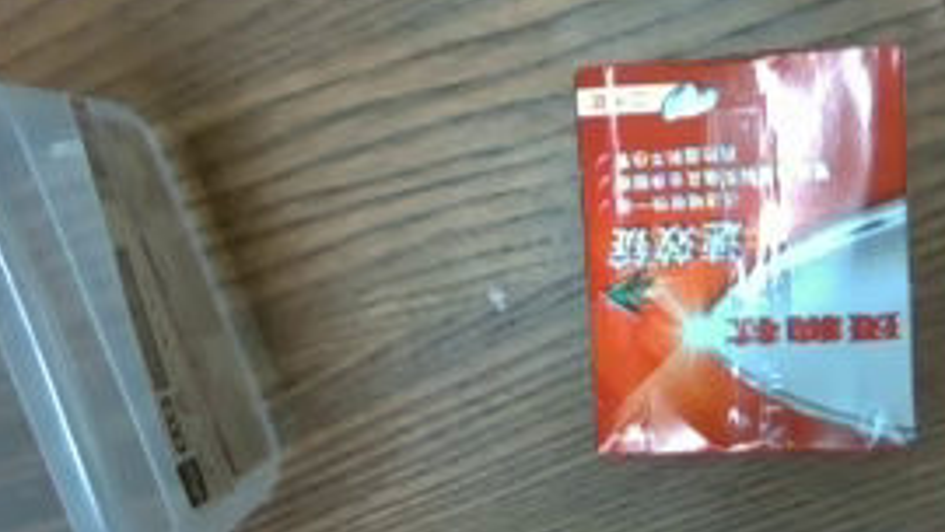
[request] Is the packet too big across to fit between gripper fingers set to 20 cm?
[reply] No.
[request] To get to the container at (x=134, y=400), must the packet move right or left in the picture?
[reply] Left.
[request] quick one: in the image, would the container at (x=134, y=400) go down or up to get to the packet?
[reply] Up.
